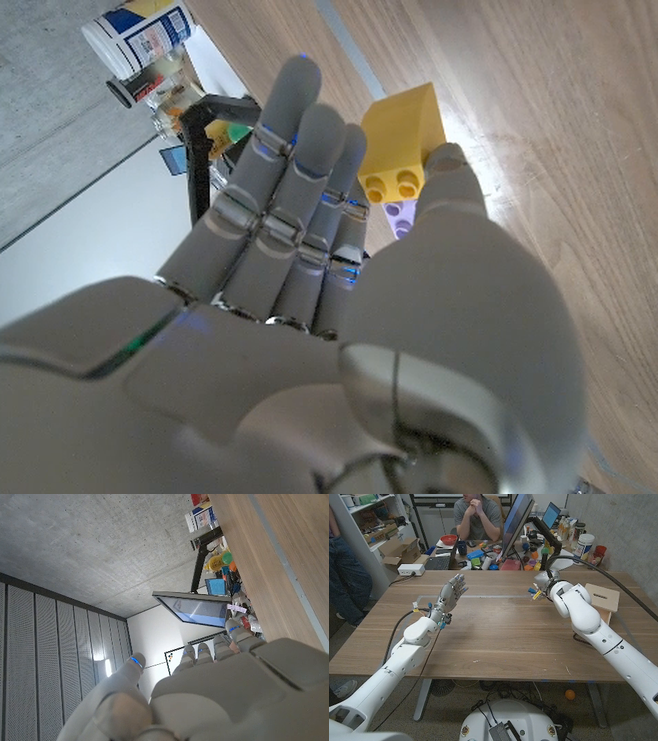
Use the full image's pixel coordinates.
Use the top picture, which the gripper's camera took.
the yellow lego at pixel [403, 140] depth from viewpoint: 13.0cm
